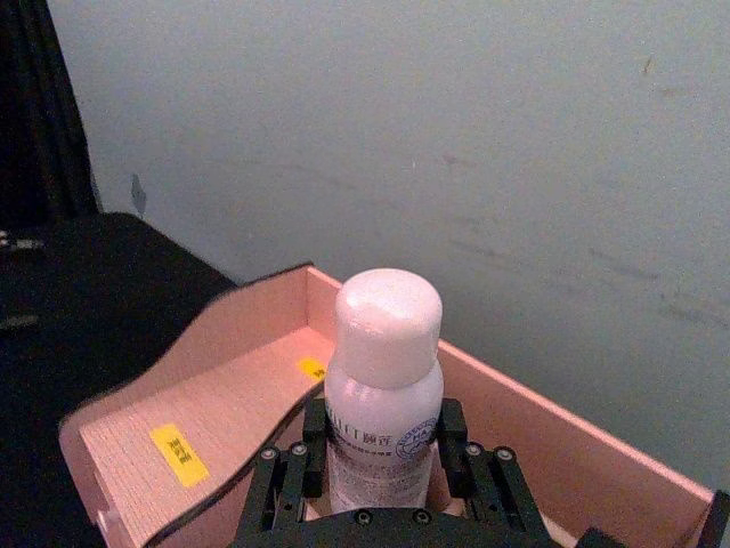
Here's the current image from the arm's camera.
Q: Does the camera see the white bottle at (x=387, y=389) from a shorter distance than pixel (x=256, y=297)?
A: yes
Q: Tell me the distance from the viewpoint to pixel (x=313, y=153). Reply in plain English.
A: Seen from the camera, pixel (x=313, y=153) lies at a depth of 41.8cm.
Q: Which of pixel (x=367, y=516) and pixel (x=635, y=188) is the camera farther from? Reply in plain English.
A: In terms of distance to the camera, between pixel (x=367, y=516) and pixel (x=635, y=188) the larger belongs to pixel (x=635, y=188).
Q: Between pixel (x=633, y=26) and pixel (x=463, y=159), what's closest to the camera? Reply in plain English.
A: Checking pixel (x=633, y=26) against pixel (x=463, y=159), the one with less depth is pixel (x=633, y=26).
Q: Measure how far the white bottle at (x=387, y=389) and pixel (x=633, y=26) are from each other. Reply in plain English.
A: A string stretched from the white bottle at (x=387, y=389) to pixel (x=633, y=26) would measure 21.9cm.
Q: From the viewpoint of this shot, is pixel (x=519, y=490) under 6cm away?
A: no
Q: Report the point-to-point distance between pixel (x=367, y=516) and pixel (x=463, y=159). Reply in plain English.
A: The segment joining pixel (x=367, y=516) and pixel (x=463, y=159) has a length of 25.8cm.
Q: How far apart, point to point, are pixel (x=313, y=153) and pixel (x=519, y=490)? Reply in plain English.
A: The estimated distance from pixel (x=519, y=490) to pixel (x=313, y=153) is 35.4cm.
